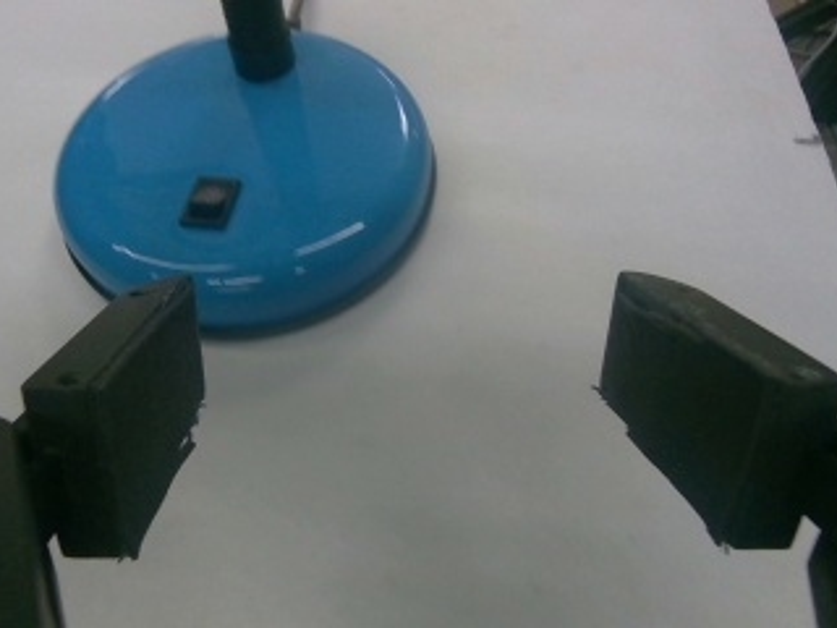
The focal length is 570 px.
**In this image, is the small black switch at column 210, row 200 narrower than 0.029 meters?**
Yep.

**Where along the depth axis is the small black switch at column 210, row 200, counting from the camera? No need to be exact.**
About 18 centimeters.

